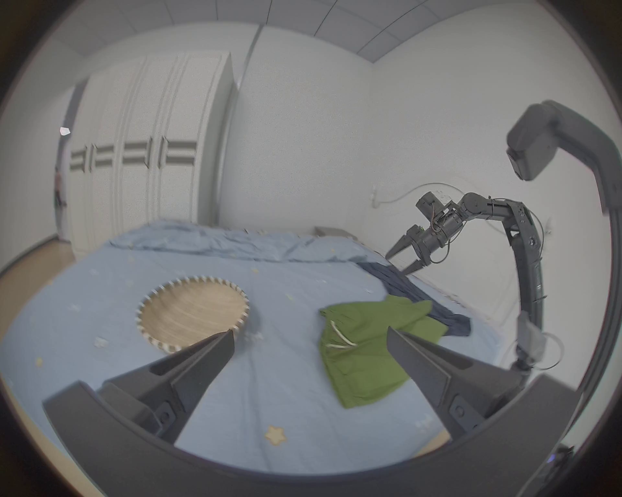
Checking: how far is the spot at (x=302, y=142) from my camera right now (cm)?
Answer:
167.6 cm
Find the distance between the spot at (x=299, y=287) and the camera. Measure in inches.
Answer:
26.7 in
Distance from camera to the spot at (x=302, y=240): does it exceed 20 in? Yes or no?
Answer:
yes
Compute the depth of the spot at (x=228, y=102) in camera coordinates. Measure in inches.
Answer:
49.8 in
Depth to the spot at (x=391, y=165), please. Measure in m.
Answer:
1.332 m
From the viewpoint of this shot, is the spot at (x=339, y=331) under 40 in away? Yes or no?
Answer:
yes
